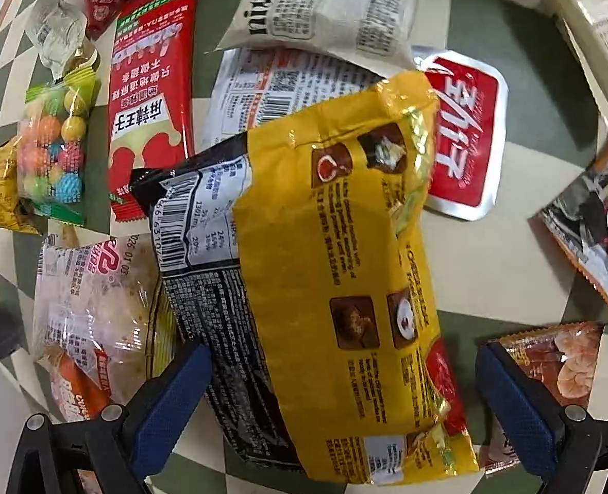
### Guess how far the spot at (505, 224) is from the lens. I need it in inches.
roughly 5.1 in

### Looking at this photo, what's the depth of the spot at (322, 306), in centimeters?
roughly 11.1 cm

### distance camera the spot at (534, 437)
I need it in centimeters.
roughly 5.6 cm

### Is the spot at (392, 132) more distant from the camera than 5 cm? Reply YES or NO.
YES

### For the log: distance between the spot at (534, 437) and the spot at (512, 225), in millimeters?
roughly 103 mm

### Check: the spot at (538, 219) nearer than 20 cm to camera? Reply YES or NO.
YES

